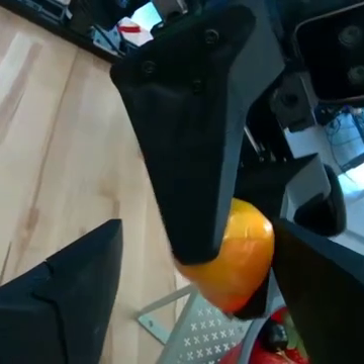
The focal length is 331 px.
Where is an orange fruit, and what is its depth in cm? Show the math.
Pixel: (233, 253)
Opposite edges: (202, 293), (268, 219)
Apparent size = √((268 - 202)² + (293 - 219)²) = 99 px
Actual size ≈ 2.9 cm
Distance from the camera = focal length × actual size / apparent size = 331 × 2.9 / 99 = 9.7 cm
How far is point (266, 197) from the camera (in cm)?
13.4
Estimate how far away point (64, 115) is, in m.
0.51
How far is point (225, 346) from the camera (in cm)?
31.2
